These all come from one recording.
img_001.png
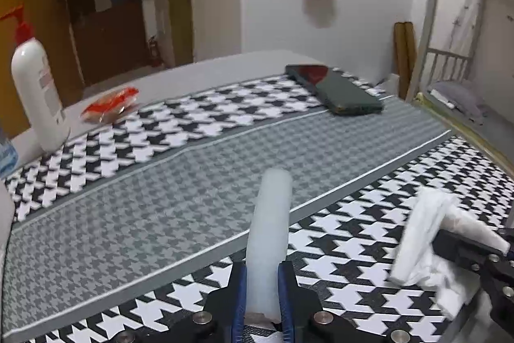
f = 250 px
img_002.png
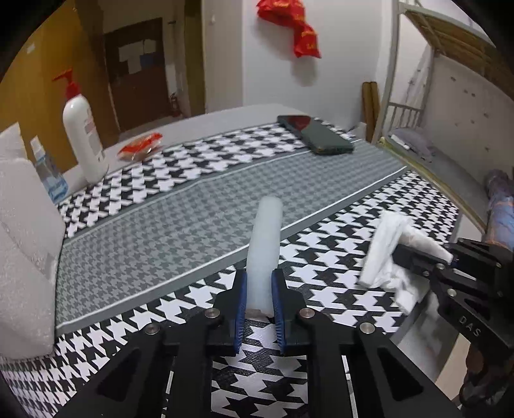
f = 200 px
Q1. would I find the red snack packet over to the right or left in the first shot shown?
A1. left

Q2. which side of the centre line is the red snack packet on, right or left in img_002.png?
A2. left

